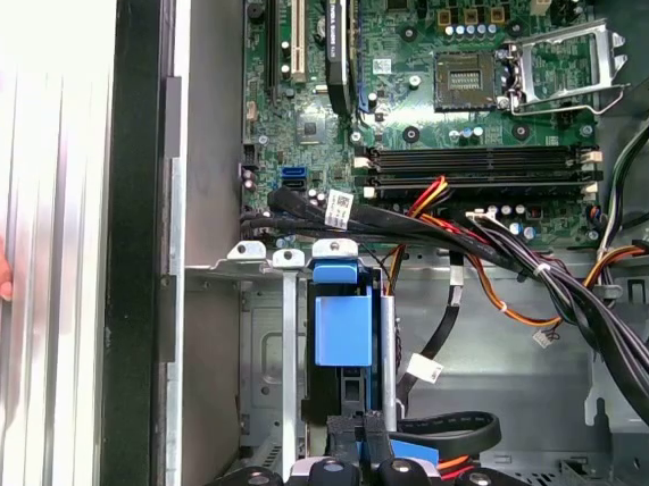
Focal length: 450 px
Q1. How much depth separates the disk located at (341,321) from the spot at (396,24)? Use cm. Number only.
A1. 15.8

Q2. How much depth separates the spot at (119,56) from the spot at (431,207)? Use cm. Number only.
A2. 10.1

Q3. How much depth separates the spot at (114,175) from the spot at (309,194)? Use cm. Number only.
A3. 15.0

